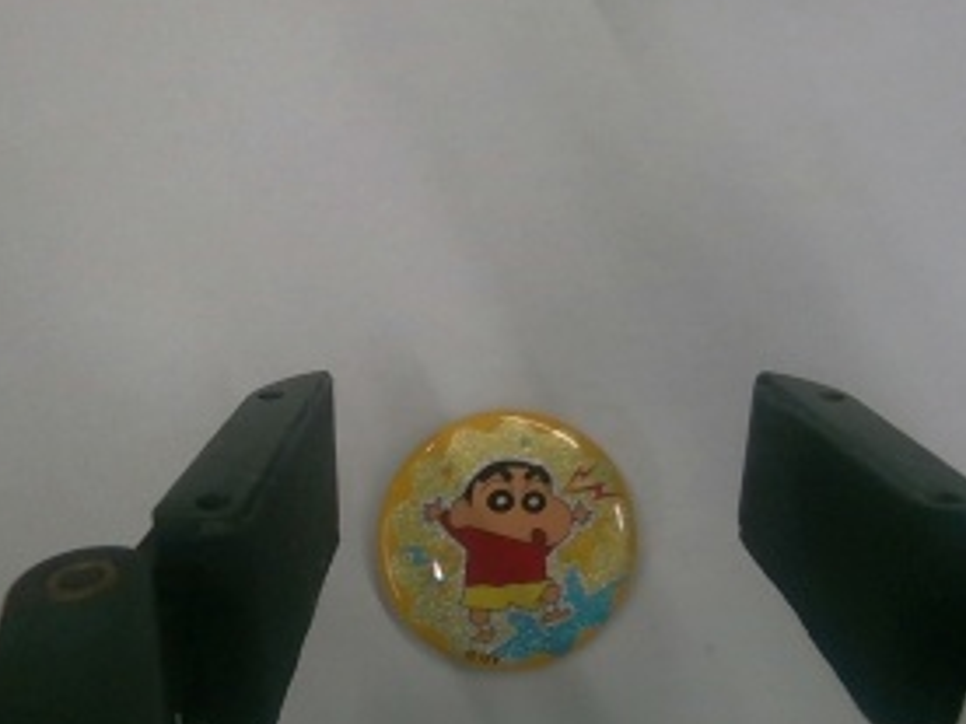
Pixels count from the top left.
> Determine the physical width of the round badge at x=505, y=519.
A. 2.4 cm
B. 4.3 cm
B
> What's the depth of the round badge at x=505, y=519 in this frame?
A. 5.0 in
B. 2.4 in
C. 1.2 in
A
